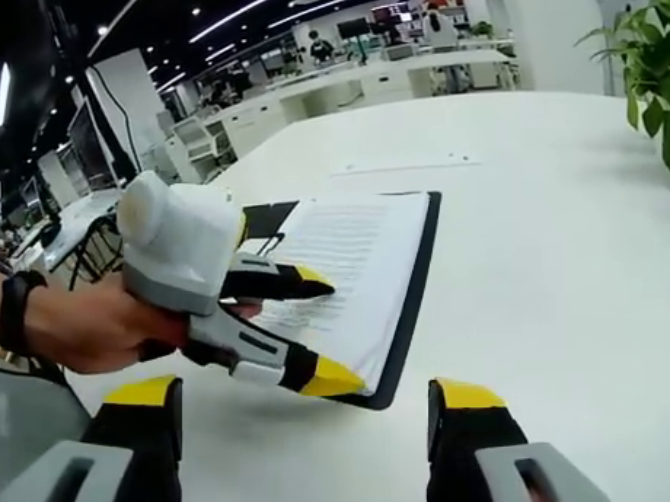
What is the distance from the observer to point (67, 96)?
10.871 ft

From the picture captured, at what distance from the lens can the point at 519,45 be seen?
75.06 inches

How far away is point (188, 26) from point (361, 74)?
410.6cm

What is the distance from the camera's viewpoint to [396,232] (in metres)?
0.37

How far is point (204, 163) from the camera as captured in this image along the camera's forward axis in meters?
3.33

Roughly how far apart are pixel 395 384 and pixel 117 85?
513.8 cm

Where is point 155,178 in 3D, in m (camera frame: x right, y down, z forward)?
(-0.093, -0.039, 0.137)

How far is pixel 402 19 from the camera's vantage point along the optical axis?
3830mm

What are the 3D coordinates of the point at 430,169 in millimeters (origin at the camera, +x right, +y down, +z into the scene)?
(166, -139, 500)

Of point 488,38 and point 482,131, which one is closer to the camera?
point 482,131

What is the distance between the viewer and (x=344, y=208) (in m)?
0.45

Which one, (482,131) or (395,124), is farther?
(395,124)

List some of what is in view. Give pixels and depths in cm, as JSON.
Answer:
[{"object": "page", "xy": [366, 261], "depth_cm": 34.1}]

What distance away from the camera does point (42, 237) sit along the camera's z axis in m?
0.57

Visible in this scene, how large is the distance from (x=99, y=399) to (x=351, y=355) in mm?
324

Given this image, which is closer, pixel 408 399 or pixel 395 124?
pixel 408 399

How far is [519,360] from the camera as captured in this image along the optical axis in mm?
201

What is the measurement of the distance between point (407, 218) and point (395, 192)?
0.300 ft
